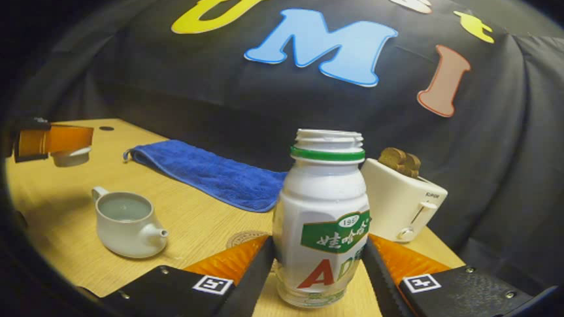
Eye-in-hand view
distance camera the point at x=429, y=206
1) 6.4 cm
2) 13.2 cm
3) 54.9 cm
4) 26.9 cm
4
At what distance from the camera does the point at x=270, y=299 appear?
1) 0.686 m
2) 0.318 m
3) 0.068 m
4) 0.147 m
4
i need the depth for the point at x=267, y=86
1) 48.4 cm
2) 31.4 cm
1
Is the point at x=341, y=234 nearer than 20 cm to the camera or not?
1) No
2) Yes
2
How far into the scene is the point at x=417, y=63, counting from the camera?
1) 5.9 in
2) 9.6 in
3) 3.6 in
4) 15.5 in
4
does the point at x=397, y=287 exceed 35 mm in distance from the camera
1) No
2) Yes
2
